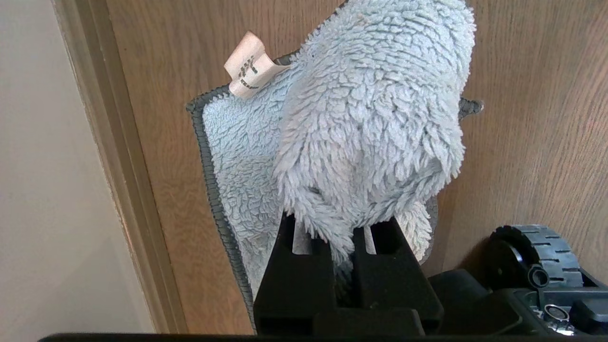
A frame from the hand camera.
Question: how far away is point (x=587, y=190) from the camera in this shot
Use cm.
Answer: Looks like 50.2 cm.

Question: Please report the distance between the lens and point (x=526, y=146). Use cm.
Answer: Depth: 47.3 cm.

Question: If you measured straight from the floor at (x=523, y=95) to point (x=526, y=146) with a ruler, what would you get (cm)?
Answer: Around 8.2 cm, point to point.

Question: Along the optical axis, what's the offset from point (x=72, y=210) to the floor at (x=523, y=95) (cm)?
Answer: Depth difference is 8.4 cm.

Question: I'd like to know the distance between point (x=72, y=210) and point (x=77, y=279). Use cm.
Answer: Somewhere around 8.4 cm.

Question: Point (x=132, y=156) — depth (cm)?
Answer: Somewhere near 44.7 cm.

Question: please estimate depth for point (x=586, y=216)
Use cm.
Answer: Approximately 52.1 cm.

